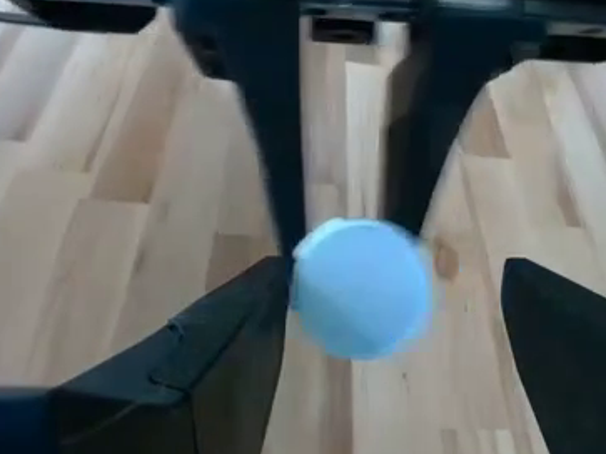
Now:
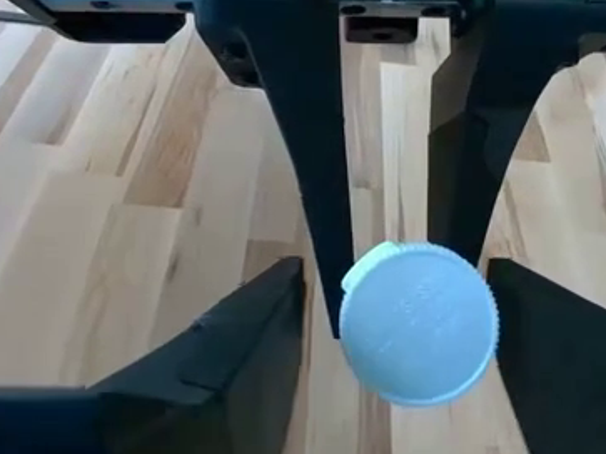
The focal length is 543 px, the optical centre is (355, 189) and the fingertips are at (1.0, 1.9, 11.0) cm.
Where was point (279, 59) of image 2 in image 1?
[247, 53]
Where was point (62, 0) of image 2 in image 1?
out of view
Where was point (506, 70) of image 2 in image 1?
[451, 73]
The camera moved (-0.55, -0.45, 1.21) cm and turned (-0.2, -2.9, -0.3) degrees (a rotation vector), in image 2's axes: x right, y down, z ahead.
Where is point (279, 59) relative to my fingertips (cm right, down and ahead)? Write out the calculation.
Same point in image 1: (247, 53)
Lens distortion: small
With the camera's turn undone = (247, 53) rotated by (0.2, 2.9, 0.3) degrees = (276, 52)
Disparity in y = 52 - 59 = -7 px, too small to triangulate
Depth by eye ~ 11.8 cm
Right of the camera = (x - centre x) * depth / focal length = (279 - 355) * 11.8 / 543 = -1.7 cm
Down from the camera = (y - centre y) * depth / focal length = (59 - 189) * 11.8 / 543 = -2.8 cm
Offset = (right, down, depth) - fingertips = (-1.7, -2.8, 11.8) - (1.0, 1.9, 11.0) = (-2.7, -4.7, 0.8) cm
Between the fingers? no
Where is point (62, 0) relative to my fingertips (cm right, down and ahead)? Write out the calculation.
Same point in image 1: out of view, so can't triangulate
Depth by eye ~ 12.0 cm
Right of the camera = (x - centre x) * depth / focal length = (62 - 355) * 12.0 / 543 = -6.5 cm
Down from the camera = (y - centre y) * depth / focal length = (0 - 189) * 12.0 / 543 = -4.2 cm
Offset = (right, down, depth) - fingertips = (-6.5, -4.2, 12.0) - (1.0, 1.9, 11.0) = (-7.5, -6.1, 1.0) cm
Between the fingers? no
